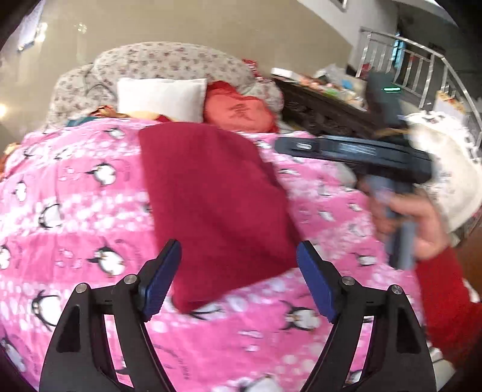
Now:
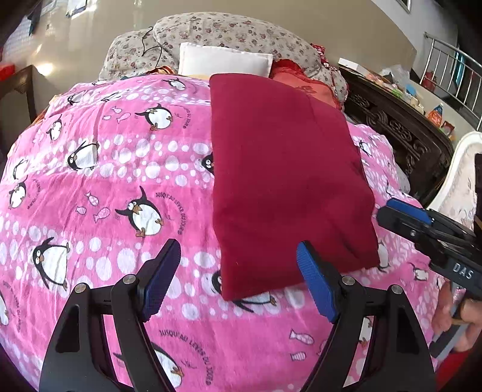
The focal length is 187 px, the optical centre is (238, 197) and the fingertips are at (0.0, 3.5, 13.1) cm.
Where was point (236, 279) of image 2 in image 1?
[188, 296]
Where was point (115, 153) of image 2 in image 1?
[76, 210]
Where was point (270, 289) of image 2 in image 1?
[216, 299]
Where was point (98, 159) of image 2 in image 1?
[63, 217]
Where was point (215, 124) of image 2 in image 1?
[146, 180]
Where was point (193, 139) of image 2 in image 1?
[135, 189]
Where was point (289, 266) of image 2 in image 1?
[229, 280]
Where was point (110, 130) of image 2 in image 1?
[68, 191]
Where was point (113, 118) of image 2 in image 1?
[68, 179]
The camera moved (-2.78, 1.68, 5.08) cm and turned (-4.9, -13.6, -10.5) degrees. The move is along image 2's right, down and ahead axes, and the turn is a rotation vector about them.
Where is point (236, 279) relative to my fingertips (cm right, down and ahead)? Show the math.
In image 1: (188, 296)
Lens distortion: too large to triangulate
Depth ~ 14.2 cm
Right of the camera ~ -0.1 cm
Down from the camera ~ 6.7 cm
Offset = (right, down, depth) - fingertips = (-0.1, 6.7, 14.2) - (0.0, 3.5, 13.1) = (-0.1, 3.2, 1.1) cm
Would the fingertips close on that exact spot? no
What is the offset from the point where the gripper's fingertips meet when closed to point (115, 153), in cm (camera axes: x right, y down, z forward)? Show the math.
In image 1: (76, 210)
Lens distortion: too large to triangulate
Depth ~ 19.0 cm
Right of the camera ~ -15.2 cm
Down from the camera ~ -5.5 cm
Offset = (right, down, depth) - fingertips = (-15.2, -5.5, 19.0) - (0.0, 3.5, 13.1) = (-15.2, -9.0, 5.9) cm
Would the fingertips close on that exact spot? no
